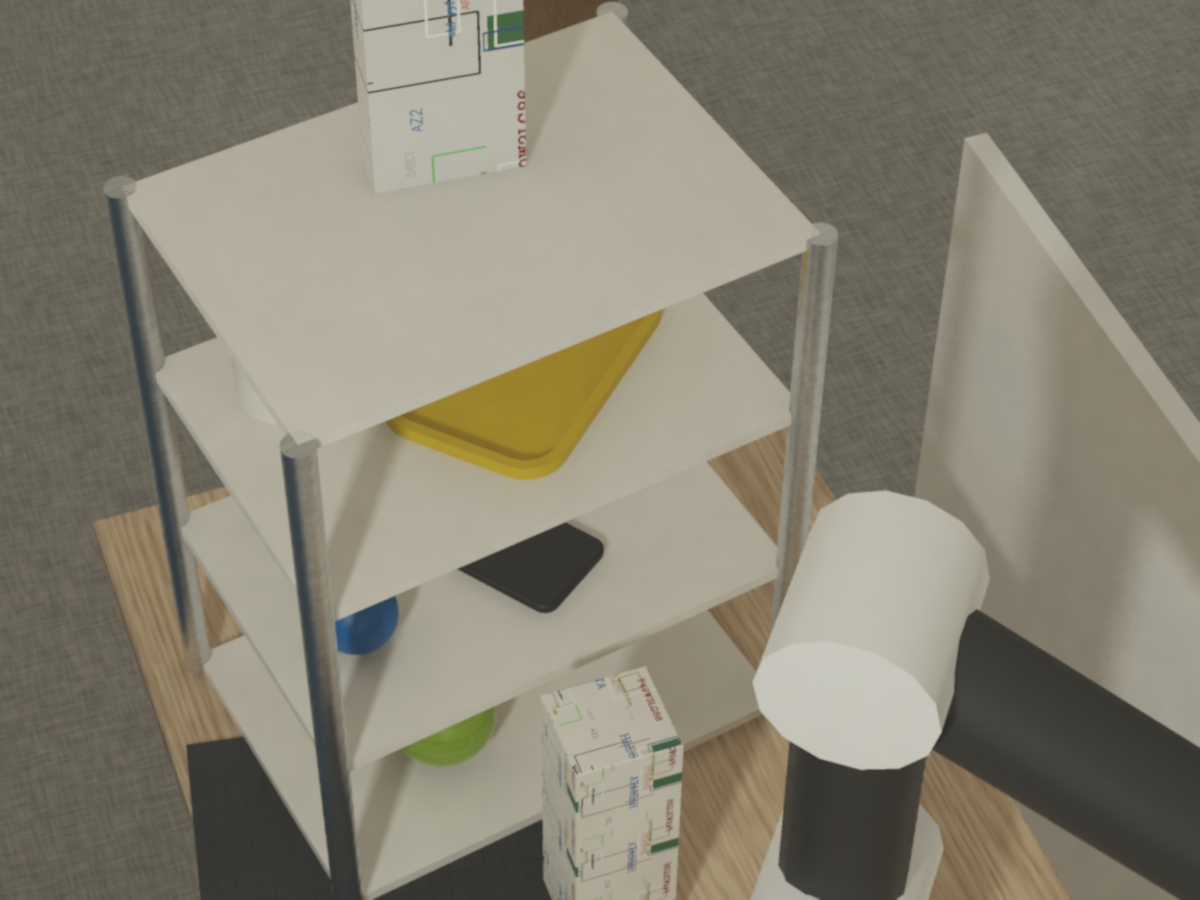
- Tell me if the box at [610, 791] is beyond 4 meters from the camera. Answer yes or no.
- no
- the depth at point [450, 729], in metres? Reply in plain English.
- About 1.9 meters.
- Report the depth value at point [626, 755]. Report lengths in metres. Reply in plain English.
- Approximately 1.7 meters.
